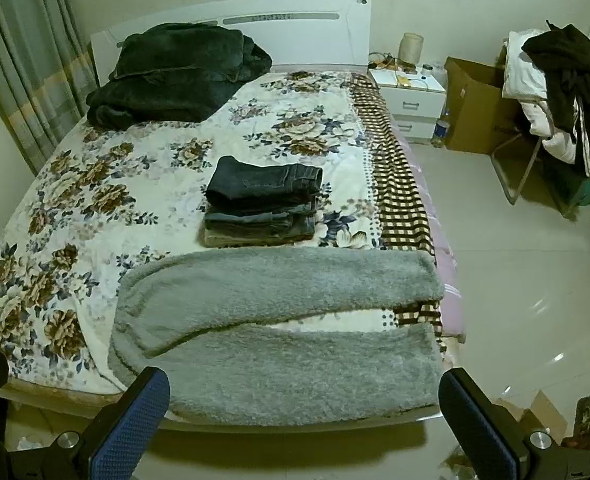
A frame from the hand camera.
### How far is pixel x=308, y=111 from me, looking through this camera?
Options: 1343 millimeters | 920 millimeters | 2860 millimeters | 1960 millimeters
1343 millimeters

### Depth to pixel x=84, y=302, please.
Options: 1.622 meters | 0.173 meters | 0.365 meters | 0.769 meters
0.769 meters

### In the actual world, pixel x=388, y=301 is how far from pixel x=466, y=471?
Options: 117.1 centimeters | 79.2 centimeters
79.2 centimeters

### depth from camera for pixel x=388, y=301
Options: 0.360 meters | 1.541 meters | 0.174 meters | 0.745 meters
0.745 meters

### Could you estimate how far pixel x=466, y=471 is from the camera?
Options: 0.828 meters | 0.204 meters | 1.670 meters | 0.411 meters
0.828 meters

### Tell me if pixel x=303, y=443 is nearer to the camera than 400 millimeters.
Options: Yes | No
No

